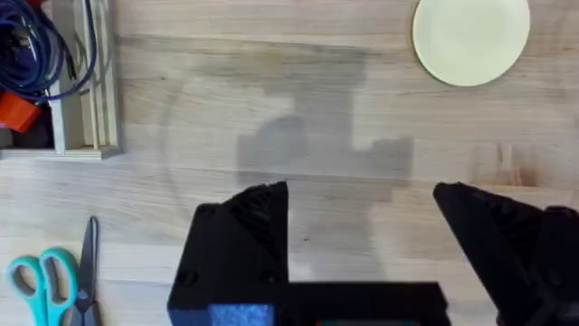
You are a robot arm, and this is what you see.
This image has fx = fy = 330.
Is the separation between the spot at pixel column 398, row 52 and the camera under 20 cm?
=> no
How long would a straight line from the spot at pixel column 153, row 248 to the spot at pixel column 489, row 153 be? Use centimetres. No need to be exact.
=> 39 cm
Can you estimate how far the spot at pixel column 345, row 95 is from the spot at pixel column 23, row 275? Use centimetres. No need to be exact.
=> 43 cm
is the camera less than 74 cm away from the spot at pixel column 153, row 248
=> yes
